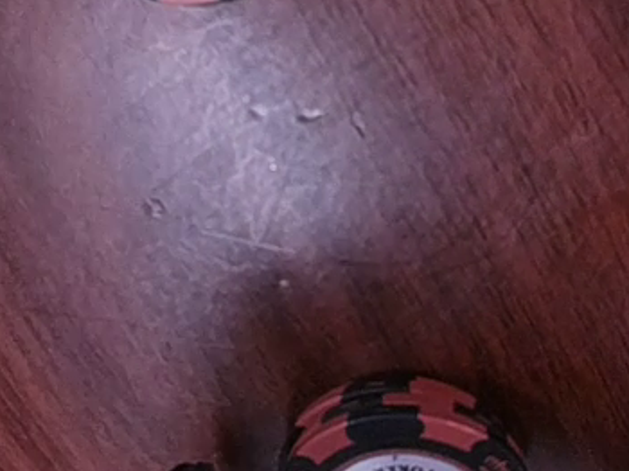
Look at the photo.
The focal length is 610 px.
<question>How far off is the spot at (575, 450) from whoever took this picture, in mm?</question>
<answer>92 millimeters</answer>
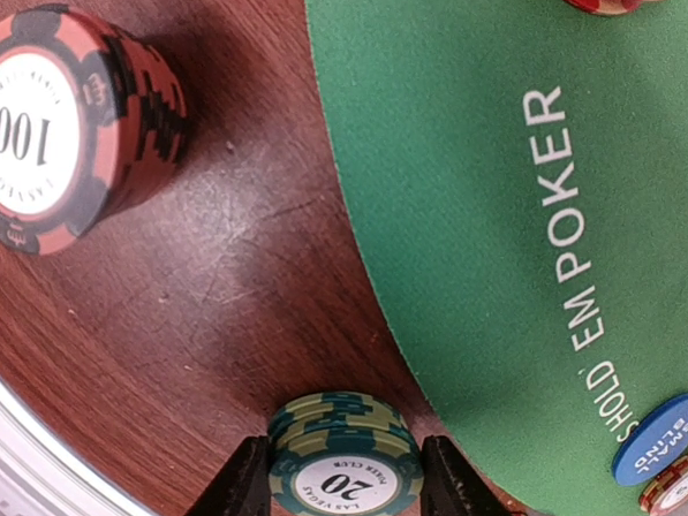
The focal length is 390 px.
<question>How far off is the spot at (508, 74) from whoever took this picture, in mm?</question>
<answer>71 millimeters</answer>
